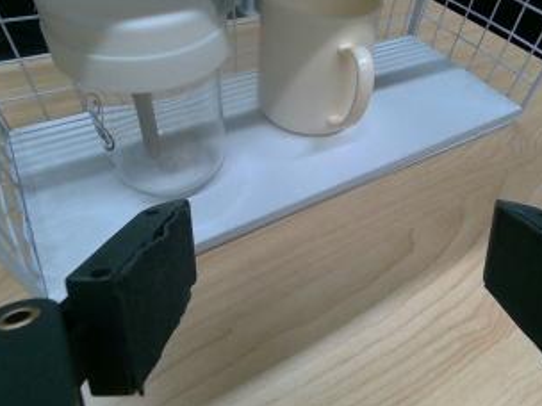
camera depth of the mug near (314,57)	24.3 centimeters.
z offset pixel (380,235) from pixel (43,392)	20.7 centimeters.
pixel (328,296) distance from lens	22.6 centimeters.
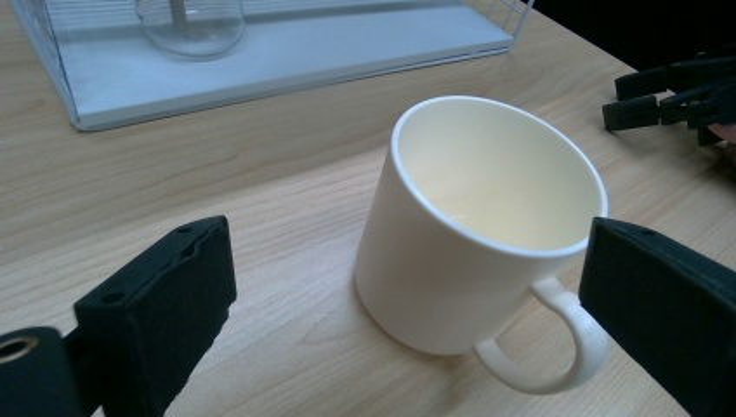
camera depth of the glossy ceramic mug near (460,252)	11.8 centimeters.
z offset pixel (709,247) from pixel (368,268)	9.3 centimeters.
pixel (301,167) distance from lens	24.6 centimeters.
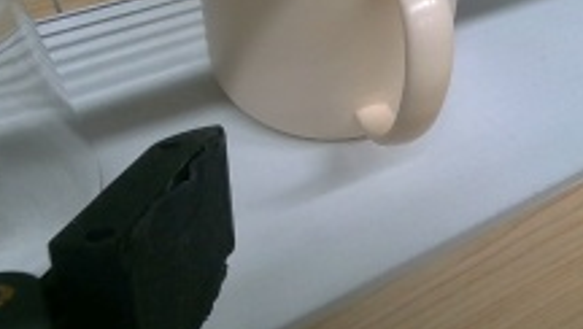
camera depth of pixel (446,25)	12.5 centimeters.
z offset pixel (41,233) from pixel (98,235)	8.0 centimeters.
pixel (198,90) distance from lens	21.3 centimeters.
